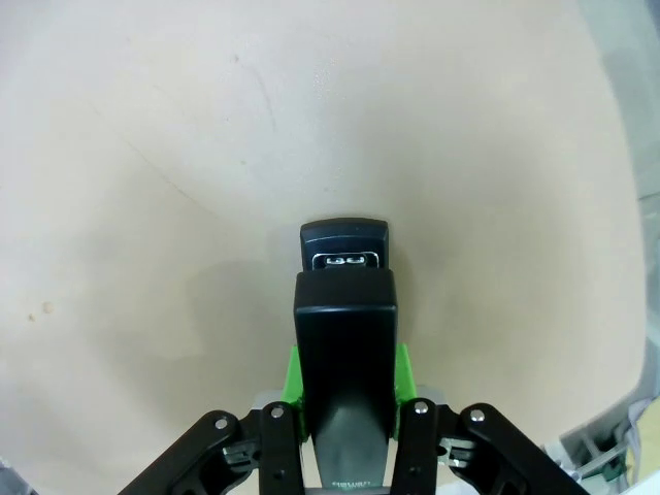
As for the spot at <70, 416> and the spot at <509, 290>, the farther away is the spot at <70, 416>.
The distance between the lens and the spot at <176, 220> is 151 mm.
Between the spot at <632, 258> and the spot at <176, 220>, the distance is 222 mm.
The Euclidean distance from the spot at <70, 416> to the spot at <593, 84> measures 364 mm.
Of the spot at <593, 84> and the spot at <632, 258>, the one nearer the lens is the spot at <593, 84>.
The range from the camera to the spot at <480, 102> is 130 mm.
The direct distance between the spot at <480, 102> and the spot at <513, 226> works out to 54 mm.
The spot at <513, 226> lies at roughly 146 mm from the camera.
